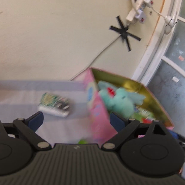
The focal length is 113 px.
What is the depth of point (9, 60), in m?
0.29
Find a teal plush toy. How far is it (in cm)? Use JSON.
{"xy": [120, 99], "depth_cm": 27.6}
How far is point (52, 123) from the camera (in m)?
0.25
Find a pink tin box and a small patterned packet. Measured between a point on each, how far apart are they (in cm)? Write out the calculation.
Pink tin box: pixel (97, 111), depth ≈ 28.4 cm
Small patterned packet: pixel (54, 105), depth ≈ 27.4 cm
Difference across the image ≈ 10.9 cm
Depth difference = 28.4 - 27.4 = 1.0 cm
Straight-line distance = √(difference across the image² + depth difference²) = √(10.9² + 1.0²) = 10.9 cm
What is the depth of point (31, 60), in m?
0.32
